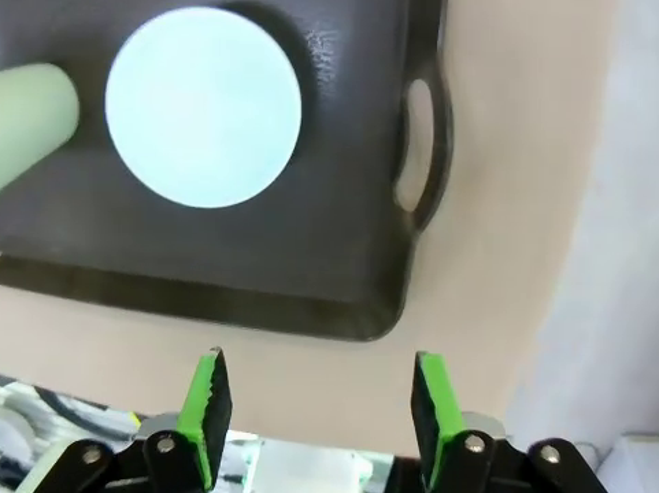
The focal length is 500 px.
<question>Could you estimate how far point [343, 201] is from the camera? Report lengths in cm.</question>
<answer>33.7</answer>
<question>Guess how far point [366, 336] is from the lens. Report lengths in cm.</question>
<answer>35.8</answer>
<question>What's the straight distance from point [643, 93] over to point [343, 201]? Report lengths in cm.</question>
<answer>116.4</answer>
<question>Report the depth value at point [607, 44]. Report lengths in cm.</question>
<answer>27.0</answer>
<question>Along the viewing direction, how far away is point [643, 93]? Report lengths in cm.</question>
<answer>108.2</answer>
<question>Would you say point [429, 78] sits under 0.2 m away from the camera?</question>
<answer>No.</answer>
